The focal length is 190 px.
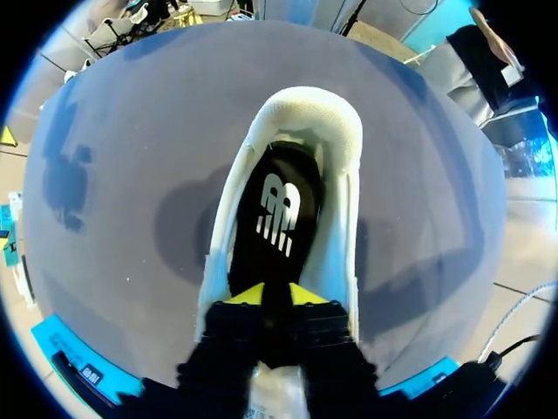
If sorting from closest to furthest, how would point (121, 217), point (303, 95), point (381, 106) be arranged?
point (303, 95)
point (121, 217)
point (381, 106)

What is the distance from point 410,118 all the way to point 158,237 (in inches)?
14.05

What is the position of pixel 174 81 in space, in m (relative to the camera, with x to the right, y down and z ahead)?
(-0.130, -0.166, 0.161)

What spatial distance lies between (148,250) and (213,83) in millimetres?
203

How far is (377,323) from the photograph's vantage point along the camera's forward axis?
19.0 cm

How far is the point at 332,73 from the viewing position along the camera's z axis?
17.6 centimetres

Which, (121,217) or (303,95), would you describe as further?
(121,217)

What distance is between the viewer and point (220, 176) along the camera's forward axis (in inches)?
6.71

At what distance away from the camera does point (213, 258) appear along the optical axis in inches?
3.39

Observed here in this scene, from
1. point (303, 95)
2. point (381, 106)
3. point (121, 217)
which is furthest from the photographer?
point (381, 106)

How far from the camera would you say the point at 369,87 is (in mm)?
181

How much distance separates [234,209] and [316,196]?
66mm

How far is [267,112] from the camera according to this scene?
0.203 ft

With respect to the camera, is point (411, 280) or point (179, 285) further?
point (411, 280)

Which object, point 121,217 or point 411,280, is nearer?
point 121,217

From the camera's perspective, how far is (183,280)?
0.170m

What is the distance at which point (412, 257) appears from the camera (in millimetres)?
192

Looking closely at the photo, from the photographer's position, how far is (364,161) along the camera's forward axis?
0.182m

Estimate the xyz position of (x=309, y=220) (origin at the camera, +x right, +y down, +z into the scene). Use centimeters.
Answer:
(2.4, 0.5, 13.9)

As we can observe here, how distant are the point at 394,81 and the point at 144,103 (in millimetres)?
356

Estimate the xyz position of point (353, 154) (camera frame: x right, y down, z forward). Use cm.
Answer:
(3.3, -2.5, 7.2)

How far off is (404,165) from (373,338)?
23.8 cm

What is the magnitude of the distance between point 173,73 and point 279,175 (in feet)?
0.684
